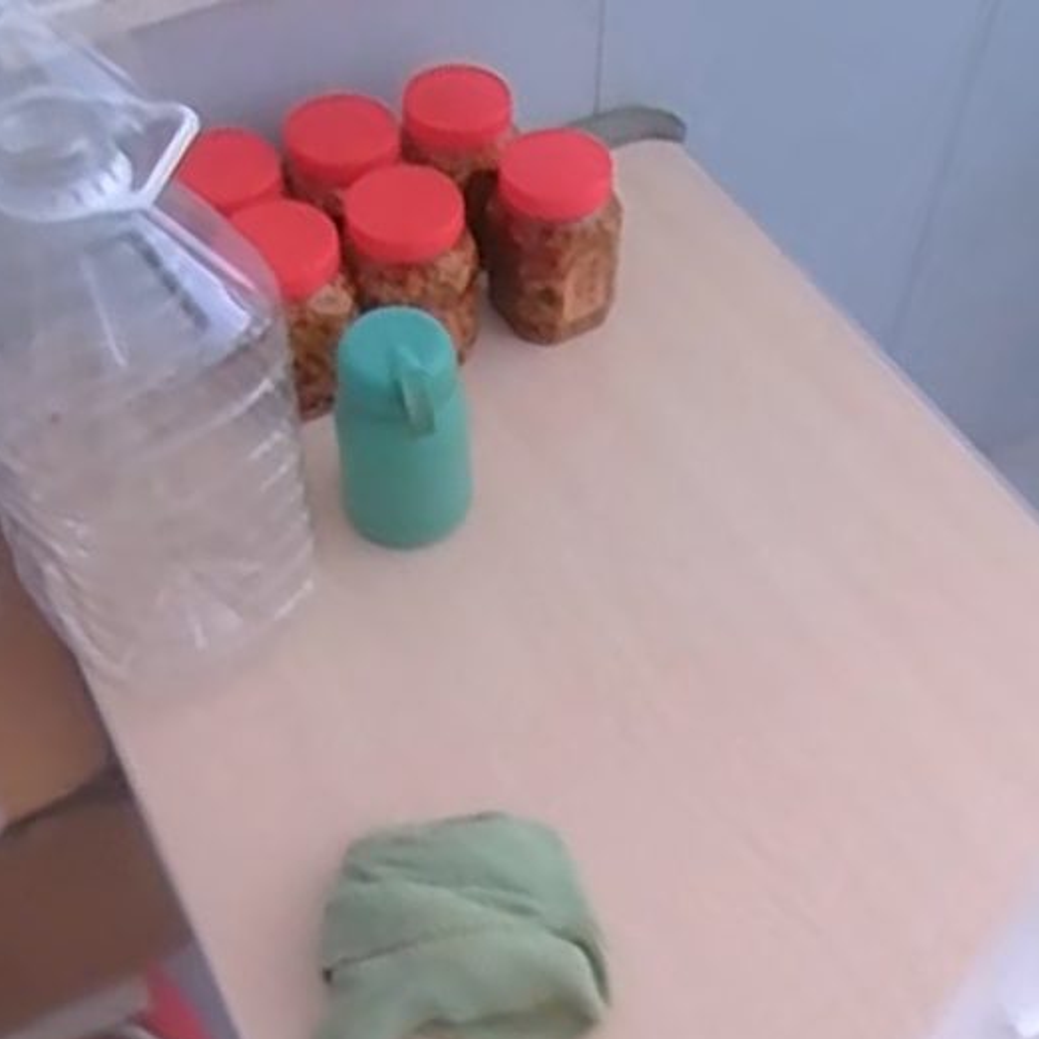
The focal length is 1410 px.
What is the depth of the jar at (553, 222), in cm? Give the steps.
Edges: (557, 128), (550, 345)
Physical size ≈ 14.5 cm
Size in the image = sqrt((557 - 550)^2 + (345 - 128)^2) = 217 px
Distance = focal length * physical size / size in the image = 1410 * 14.5 / 217 = 94.2 cm
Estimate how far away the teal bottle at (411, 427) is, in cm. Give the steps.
Edges: (392, 305), (414, 549)
Physical size ≈ 14.1 cm
Size in the image = sqrt((414 - 392)^2 + (549 - 305)^2) = 245 px
Distance = focal length * physical size / size in the image = 1410 * 14.1 / 245 = 81.1 cm
